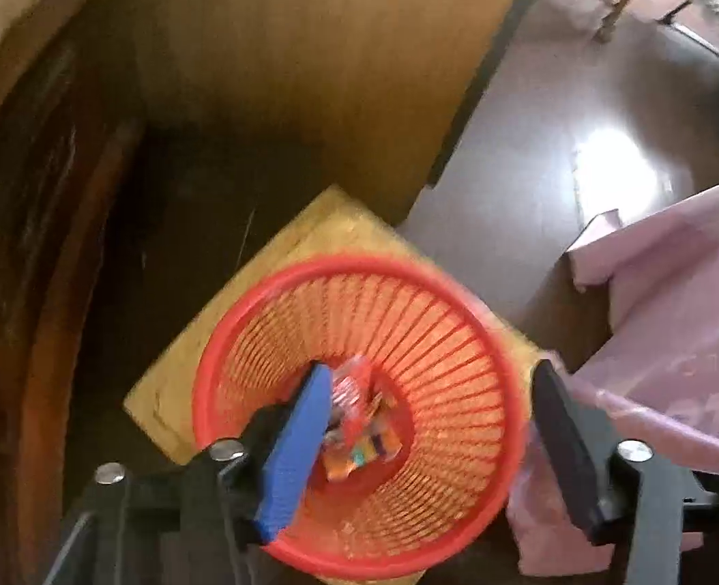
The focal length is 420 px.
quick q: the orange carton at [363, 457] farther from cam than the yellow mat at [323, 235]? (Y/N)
N
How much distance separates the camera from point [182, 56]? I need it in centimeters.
Around 40.8 centimeters.
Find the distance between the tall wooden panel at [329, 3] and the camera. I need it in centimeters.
I'd estimate 32.8 centimeters.
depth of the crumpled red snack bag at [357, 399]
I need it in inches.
Close to 14.0 inches.
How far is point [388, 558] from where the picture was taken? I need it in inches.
Roughly 8.9 inches from the viewpoint.
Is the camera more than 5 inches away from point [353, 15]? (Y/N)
Y
